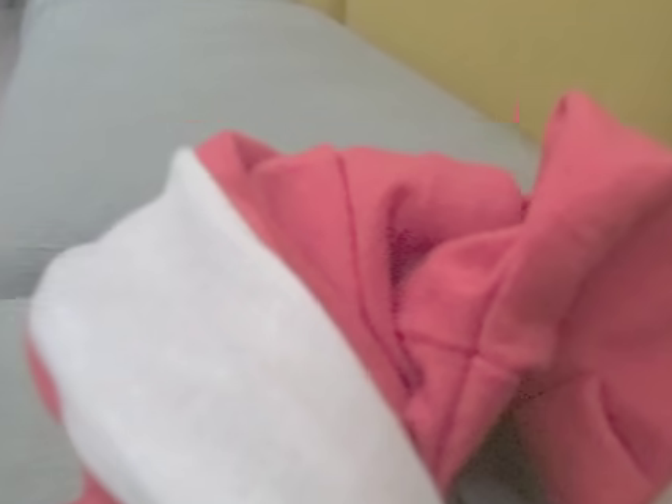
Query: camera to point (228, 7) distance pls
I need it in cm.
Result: About 141.3cm.
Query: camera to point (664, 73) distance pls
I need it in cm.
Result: About 69.1cm.
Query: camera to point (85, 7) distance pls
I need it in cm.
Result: About 139.8cm.
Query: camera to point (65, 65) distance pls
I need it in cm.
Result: About 100.6cm.
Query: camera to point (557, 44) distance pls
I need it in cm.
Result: About 86.1cm.
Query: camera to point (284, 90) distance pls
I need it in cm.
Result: About 88.3cm.
